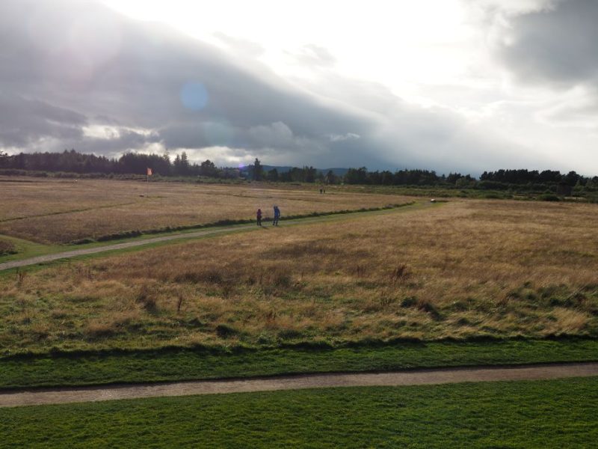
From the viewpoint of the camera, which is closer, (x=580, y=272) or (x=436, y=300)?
(x=436, y=300)

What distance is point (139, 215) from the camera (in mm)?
59500

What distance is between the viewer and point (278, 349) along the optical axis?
1605 centimetres

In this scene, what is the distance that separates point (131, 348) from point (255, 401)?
5.79m

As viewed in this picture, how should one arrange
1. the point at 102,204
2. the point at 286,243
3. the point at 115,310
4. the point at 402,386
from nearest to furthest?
1. the point at 402,386
2. the point at 115,310
3. the point at 286,243
4. the point at 102,204

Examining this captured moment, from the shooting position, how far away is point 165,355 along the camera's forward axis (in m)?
15.5

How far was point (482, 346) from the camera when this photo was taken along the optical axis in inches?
655

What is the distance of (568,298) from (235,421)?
57.1 ft

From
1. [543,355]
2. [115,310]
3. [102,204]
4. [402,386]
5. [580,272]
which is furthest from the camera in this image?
[102,204]

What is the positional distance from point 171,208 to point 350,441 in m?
64.8

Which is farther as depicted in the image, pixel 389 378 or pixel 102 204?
pixel 102 204

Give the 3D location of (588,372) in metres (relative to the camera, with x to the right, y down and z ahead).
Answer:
(8.94, 4.56, 14.30)

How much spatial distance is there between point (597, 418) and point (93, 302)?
19134 mm

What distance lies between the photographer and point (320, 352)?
15945mm

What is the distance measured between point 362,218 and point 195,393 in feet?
179

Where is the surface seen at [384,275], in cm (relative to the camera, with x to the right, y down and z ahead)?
(494, 296, 2677)

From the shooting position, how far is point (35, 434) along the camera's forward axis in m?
10.5

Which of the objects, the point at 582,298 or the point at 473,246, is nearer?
the point at 582,298

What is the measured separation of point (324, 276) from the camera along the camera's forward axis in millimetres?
26641

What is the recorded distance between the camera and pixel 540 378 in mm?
13875

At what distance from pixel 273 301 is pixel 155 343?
6.62m

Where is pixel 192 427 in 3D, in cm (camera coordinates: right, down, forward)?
(-250, 476, 1086)

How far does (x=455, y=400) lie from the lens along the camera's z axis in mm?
12305
